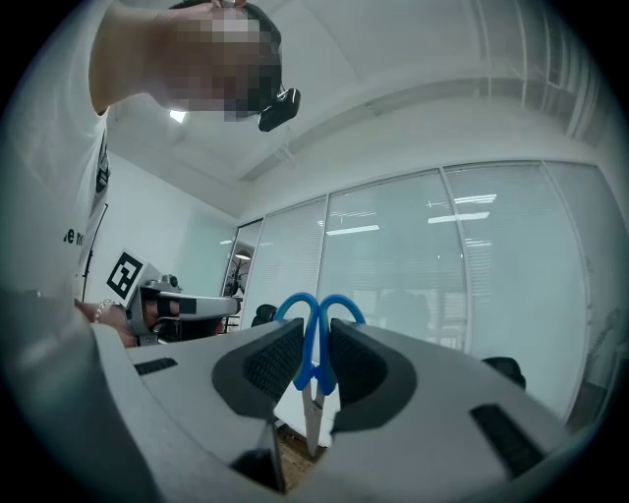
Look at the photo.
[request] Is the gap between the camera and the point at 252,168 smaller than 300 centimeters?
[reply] Yes.
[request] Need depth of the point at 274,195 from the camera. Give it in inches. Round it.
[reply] 80 inches.
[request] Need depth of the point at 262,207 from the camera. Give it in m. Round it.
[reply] 2.13 meters.
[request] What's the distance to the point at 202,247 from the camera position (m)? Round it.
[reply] 2.03 meters.
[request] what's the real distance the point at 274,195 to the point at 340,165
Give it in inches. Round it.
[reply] 41 inches.
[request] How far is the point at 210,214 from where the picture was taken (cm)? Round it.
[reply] 214 centimeters.
